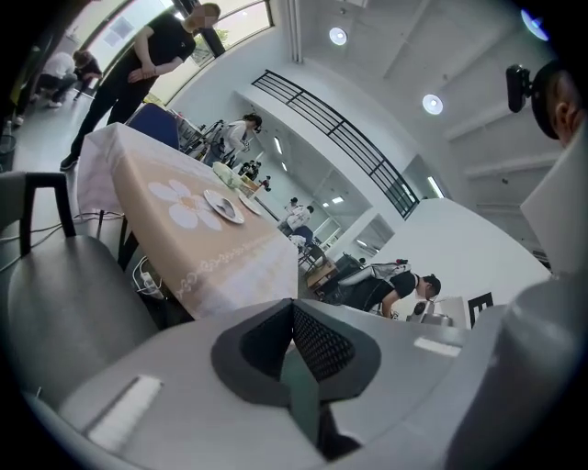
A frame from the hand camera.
Figure out whether the surface at (411, 181) or the surface at (183, 220) is nearer the camera.
The surface at (183, 220) is in front.
What's the as-the-crow-flies distance from the surface at (411, 181) to the surface at (183, 220)?
~4.86 m
the depth at the surface at (311, 252)?
Looks like 2.97 m.
